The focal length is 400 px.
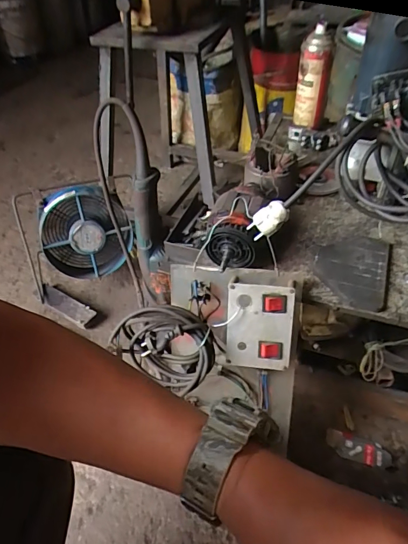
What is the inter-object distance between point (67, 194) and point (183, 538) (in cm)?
67.9

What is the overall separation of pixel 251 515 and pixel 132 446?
0.081 meters

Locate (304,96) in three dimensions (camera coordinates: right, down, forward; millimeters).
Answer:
(217, -379, 870)

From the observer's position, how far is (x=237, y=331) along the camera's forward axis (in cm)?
56.2

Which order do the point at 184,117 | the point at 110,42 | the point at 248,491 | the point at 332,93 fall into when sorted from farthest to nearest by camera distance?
the point at 184,117 > the point at 332,93 > the point at 110,42 > the point at 248,491

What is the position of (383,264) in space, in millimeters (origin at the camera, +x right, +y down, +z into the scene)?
(263, -11, 592)

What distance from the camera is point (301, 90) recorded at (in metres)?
0.863

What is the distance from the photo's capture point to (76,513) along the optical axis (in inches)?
26.08

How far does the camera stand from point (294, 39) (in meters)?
1.405

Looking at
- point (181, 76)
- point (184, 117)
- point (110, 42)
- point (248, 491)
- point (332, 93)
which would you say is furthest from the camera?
point (184, 117)

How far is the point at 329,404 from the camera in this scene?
2.477ft

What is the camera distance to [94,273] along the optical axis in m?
0.960

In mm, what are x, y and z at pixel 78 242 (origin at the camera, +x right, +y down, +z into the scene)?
(-279, -66, 896)

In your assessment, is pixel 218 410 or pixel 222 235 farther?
pixel 222 235

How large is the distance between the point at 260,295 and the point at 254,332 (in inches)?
2.14

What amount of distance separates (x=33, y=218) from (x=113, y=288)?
0.405 metres

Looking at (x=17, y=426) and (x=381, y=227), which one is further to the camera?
(x=381, y=227)

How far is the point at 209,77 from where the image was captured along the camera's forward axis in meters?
1.191

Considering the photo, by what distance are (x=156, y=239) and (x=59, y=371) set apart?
564 mm

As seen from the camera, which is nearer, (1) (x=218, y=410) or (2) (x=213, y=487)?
(2) (x=213, y=487)

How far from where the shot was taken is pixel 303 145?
33.77 inches

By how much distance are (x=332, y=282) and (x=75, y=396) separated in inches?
16.70

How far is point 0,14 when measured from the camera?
1695 millimetres
